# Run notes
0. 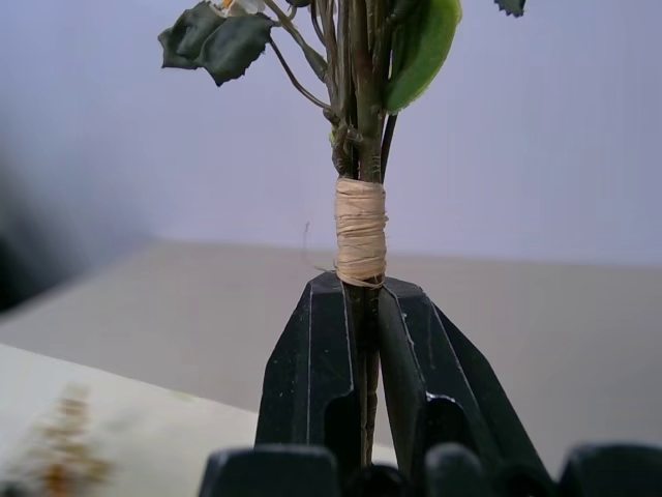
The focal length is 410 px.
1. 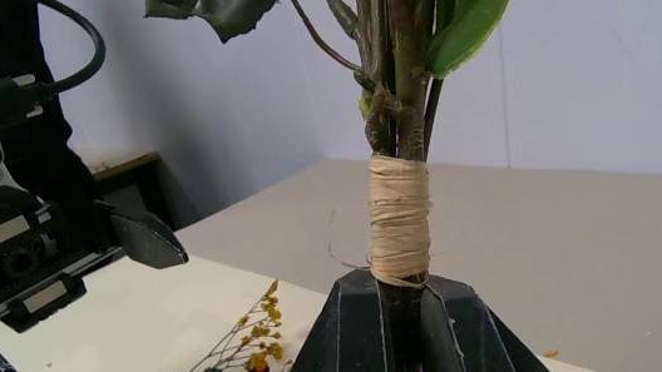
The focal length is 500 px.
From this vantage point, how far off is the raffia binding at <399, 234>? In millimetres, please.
89
